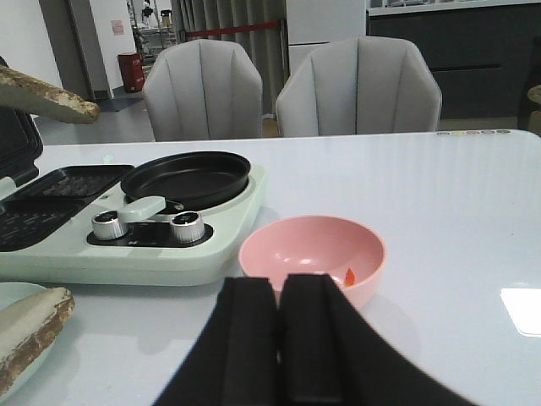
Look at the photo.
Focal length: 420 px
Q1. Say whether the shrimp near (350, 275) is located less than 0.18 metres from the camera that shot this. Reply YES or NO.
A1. NO

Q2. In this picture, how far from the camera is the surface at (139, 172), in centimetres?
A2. 55.8 centimetres

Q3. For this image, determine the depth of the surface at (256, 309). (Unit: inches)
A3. 3.7 inches

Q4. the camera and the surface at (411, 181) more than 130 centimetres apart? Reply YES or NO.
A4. NO

